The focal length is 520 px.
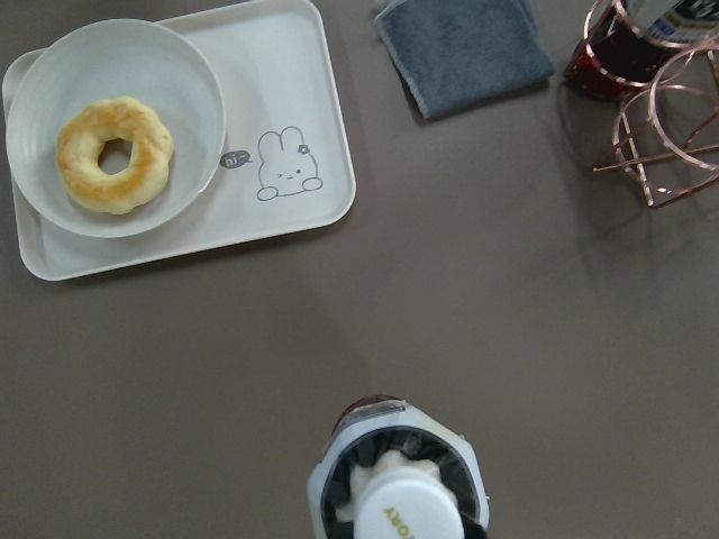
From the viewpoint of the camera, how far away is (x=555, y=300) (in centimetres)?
43.8

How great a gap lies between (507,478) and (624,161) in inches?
11.27

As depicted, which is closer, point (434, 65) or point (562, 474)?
point (562, 474)

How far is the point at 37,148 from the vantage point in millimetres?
474

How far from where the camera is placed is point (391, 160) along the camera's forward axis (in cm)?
46.1

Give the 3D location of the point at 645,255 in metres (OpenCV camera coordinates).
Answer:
(0.240, -0.010, 0.438)

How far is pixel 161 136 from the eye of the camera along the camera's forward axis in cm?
44.6

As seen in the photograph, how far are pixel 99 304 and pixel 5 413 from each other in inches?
4.98

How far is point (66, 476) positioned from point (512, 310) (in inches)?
16.12

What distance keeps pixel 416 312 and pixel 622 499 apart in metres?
0.22

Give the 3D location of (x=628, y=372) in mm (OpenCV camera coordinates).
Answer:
(221, 86, 428)

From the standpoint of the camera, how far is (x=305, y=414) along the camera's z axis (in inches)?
17.35

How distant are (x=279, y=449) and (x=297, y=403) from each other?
4.1cm

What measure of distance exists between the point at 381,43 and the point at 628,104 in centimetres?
22.3

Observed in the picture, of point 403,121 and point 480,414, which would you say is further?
point 403,121

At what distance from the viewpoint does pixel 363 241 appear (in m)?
0.45

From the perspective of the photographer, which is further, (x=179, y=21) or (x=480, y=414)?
(x=179, y=21)

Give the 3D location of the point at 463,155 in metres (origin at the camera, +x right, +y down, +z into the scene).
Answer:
(0.090, -0.099, 0.457)

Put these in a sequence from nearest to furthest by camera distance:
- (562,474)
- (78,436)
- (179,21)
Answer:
(562,474), (78,436), (179,21)

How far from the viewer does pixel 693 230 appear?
1.435ft

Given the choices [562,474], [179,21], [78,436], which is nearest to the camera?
[562,474]

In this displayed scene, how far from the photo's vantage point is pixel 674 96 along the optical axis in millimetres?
452

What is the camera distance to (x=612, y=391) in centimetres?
42.7
